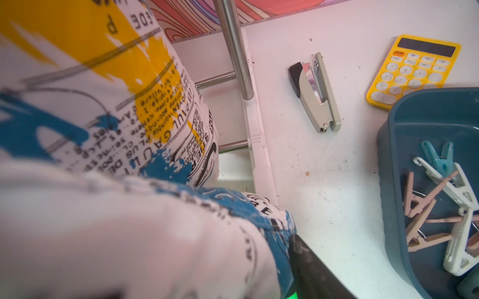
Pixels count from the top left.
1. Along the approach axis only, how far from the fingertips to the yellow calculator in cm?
approx. 26.0 centimetres
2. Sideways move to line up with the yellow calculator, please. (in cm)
right by 32.1 centimetres
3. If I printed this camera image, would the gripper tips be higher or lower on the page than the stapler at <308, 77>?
lower
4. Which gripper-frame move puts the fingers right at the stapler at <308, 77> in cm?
right by 14.6 centimetres, up by 6.0 centimetres, forward by 28.7 centimetres
